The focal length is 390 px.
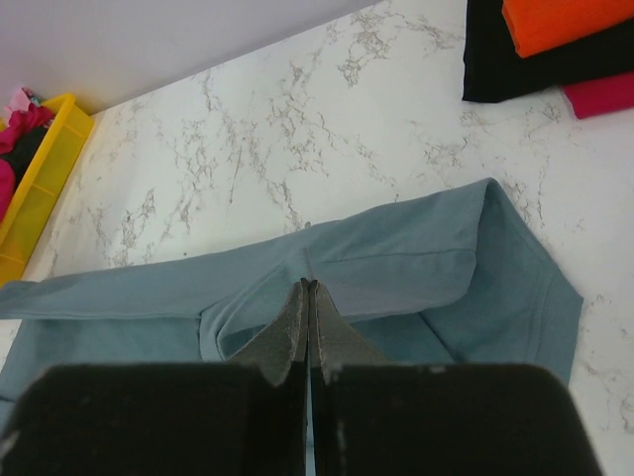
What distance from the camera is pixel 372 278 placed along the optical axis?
1.073ft

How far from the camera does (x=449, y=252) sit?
30.6 cm

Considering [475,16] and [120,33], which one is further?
[120,33]

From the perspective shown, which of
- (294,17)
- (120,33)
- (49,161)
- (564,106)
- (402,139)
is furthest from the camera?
(49,161)

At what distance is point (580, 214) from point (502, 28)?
0.200 m

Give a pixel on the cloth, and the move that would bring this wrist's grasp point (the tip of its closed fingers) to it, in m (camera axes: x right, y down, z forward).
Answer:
(426,259), offset (0.092, -0.004, 0.164)

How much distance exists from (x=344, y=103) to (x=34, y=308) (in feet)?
1.513

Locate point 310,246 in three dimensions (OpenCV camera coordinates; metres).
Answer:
(-0.004, 0.007, 0.363)

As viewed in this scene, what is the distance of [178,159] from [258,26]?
0.224 metres

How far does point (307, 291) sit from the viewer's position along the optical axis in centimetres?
13.3

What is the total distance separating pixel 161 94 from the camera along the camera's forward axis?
0.661 meters

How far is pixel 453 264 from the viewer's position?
301 mm

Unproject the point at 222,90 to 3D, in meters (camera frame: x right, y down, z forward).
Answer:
(-0.139, -0.222, 0.579)

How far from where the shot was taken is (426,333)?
29.5 centimetres

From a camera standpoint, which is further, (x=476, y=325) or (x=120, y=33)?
(x=120, y=33)

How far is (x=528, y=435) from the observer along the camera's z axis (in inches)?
1.17

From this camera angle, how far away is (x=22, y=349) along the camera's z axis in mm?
530

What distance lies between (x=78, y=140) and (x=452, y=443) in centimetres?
82.5
